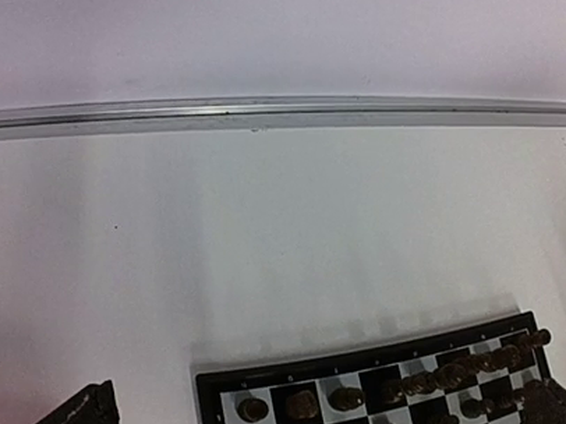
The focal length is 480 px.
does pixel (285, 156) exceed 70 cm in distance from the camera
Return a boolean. False
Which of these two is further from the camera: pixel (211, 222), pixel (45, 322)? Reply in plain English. Of pixel (211, 222) and pixel (45, 322), the more remote from the camera is pixel (211, 222).
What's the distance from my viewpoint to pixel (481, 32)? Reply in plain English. Relative to the camera, pixel (481, 32) sits at a depth of 41 cm.
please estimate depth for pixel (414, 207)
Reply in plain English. Pixel (414, 207) is at a depth of 41 cm.
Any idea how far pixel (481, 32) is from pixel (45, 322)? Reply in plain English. The segment joining pixel (481, 32) and pixel (45, 322) has a length of 45 cm.
